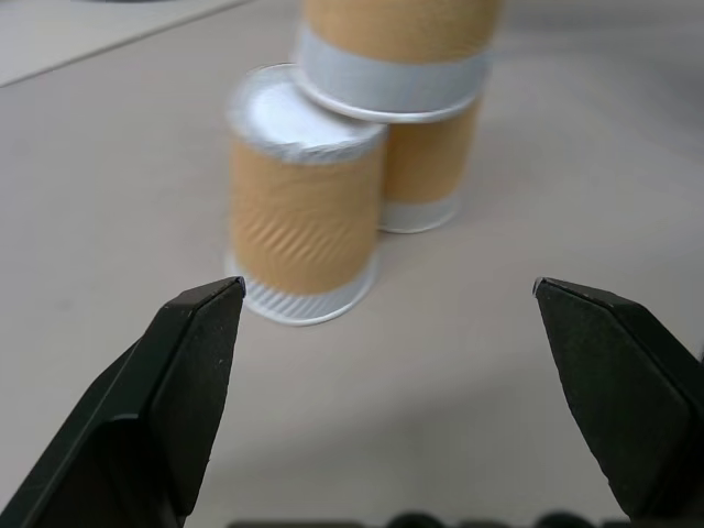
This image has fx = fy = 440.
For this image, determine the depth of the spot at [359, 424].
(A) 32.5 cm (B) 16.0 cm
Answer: B
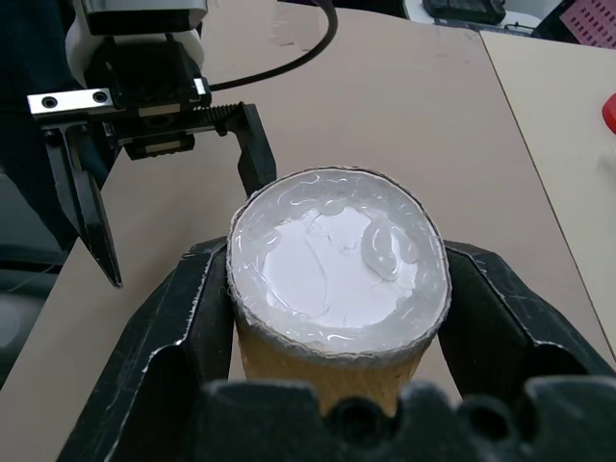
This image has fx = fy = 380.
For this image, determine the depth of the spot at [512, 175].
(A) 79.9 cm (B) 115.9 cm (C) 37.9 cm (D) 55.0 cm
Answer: C
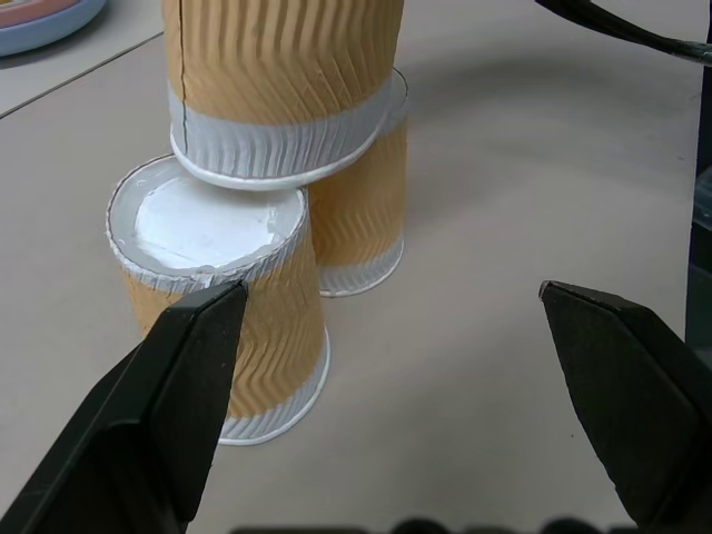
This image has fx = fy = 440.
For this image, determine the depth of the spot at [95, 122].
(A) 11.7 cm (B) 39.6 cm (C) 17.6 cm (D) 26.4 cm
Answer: D
